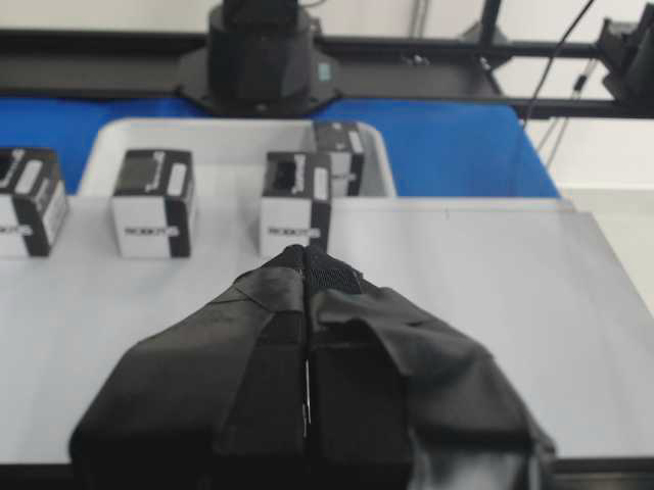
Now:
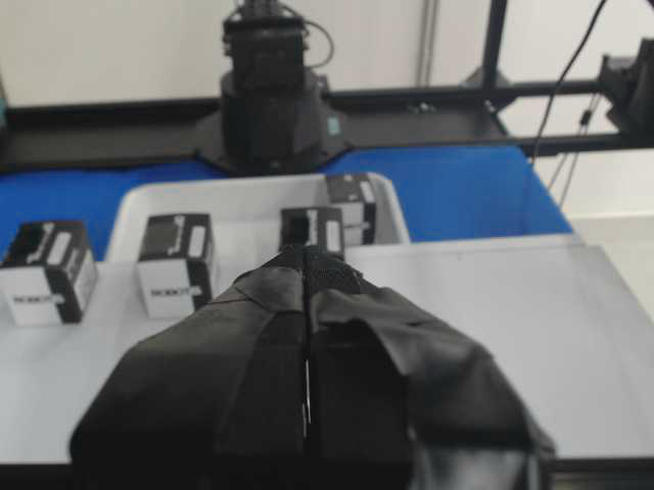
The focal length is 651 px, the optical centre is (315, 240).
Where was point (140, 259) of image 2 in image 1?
[115, 194]
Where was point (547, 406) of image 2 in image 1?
[528, 372]
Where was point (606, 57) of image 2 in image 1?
[607, 21]
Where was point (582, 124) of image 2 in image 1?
[576, 88]
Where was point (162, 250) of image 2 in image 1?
[140, 186]
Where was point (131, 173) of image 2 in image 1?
[109, 105]
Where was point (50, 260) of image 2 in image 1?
[18, 189]
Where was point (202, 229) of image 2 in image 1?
[183, 167]
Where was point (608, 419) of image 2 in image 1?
[588, 388]
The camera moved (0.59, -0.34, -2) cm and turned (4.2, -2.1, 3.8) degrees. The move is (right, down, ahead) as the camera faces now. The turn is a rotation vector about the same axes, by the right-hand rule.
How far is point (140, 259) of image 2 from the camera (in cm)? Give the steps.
Same point in image 1: (115, 194)
Lens distortion: small
Corrected for the turn = (115, 194) rotated by (-4.2, 2.1, -3.8) degrees = (140, 254)
Shift in y = 254 - 259 = -5 px, too small to triangulate
Depth ~ 44.0 cm
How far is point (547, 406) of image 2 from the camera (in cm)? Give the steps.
Same point in image 1: (528, 372)
Lens distortion: small
Corrected for the turn = (528, 372) rotated by (-4.2, 2.1, -3.8) degrees = (569, 409)
Shift in x = 569 - 547 = 22 px
Pixels from centre = 569 - 315 = 254 px
Depth = (focal length * move right - pixels from centre * move ahead) / shift = (651 * 0.59 - 254 * (-2)) / 22 = (384.09 - (-508)) / 22 = 892.09 / 22 = 40.5 cm
